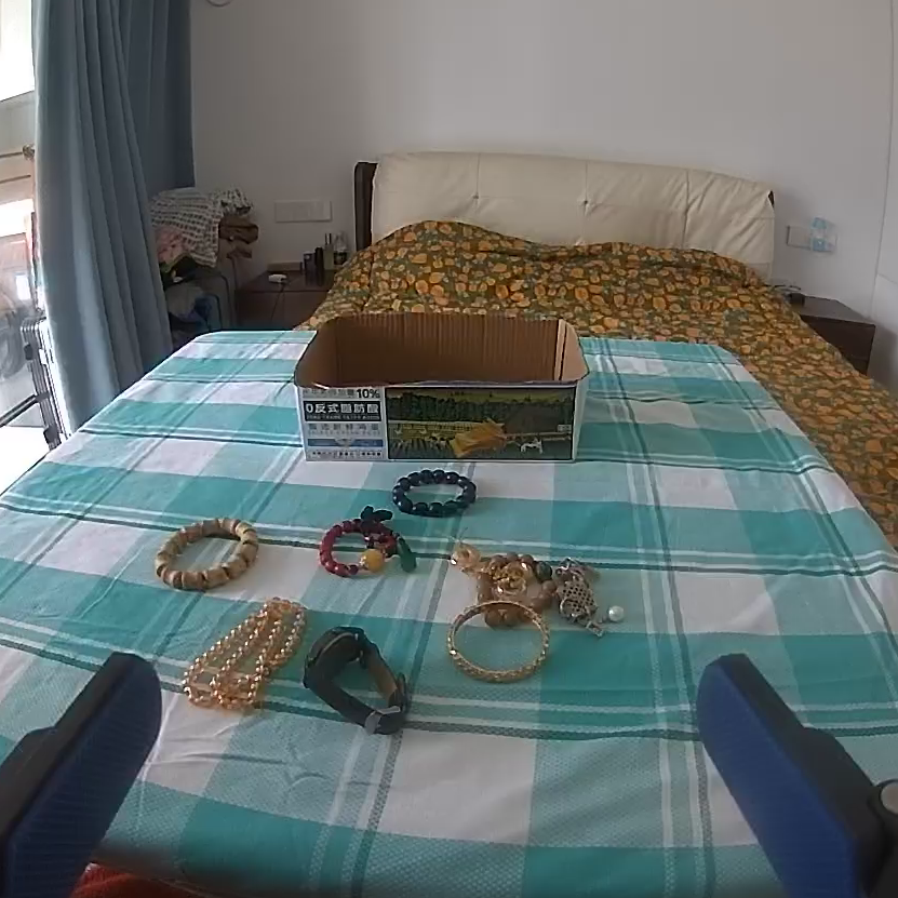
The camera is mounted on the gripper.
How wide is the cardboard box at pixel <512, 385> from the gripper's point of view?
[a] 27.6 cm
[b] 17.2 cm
a

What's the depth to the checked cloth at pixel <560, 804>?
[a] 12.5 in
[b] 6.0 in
a

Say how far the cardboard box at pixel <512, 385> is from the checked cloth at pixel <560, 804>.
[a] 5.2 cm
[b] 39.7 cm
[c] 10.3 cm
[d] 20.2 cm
b

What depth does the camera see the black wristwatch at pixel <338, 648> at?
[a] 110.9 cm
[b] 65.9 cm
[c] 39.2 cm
c

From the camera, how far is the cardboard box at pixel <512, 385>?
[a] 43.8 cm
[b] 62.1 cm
b

